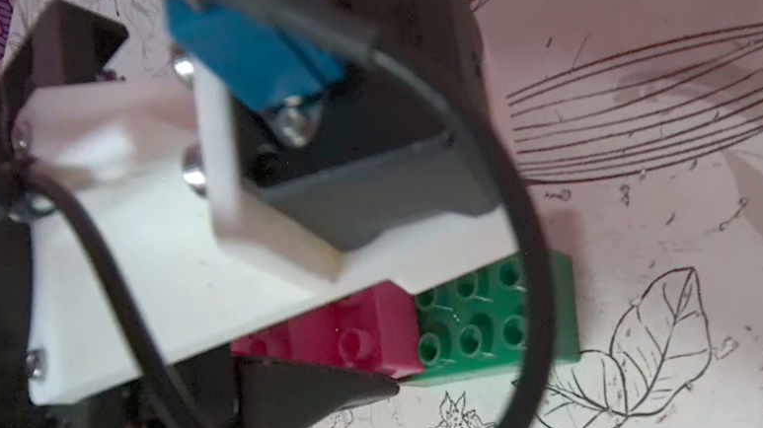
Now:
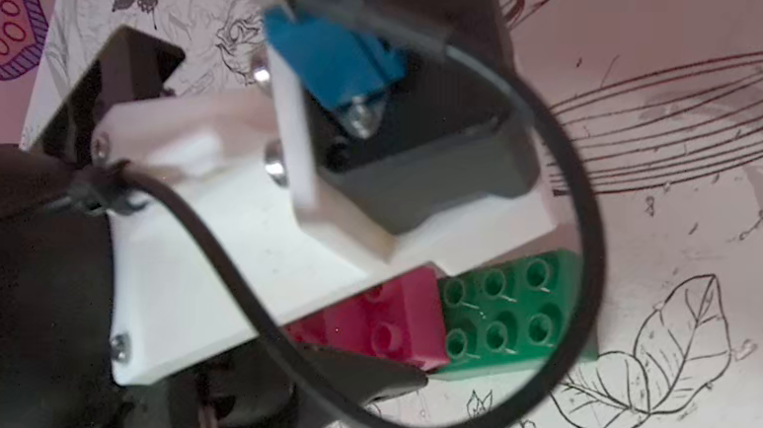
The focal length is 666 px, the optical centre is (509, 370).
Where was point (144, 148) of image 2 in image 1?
[58, 143]
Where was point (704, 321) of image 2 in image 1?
[682, 317]
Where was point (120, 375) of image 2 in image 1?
[36, 394]
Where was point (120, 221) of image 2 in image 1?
[36, 224]
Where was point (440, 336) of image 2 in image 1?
[413, 341]
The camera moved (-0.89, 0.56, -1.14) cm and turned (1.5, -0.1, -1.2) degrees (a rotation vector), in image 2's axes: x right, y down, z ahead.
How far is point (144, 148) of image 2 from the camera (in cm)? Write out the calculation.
Same point in image 1: (58, 143)
Lens distortion: small, but non-square pixels can throw off triangulation
Depth ≈ 12.4 cm
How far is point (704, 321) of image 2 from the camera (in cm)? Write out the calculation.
Same point in image 1: (682, 317)
Lens distortion: small
Without the rotation = (682, 317) rotated by (-1.5, 0.1, 1.2) degrees = (684, 338)
Parallax in x = 684 - 704 = -20 px
Pixels from centre = 684 - 509 = 175 px
Depth = (focal length · move right - pixels from centre · move ahead) / parallax = (666 · (-0.89) - 175 · (-1.14)) / (-20) = (-592.74 - (-199.5)) / (-20) = -393.24 / (-20) = 19.7 cm
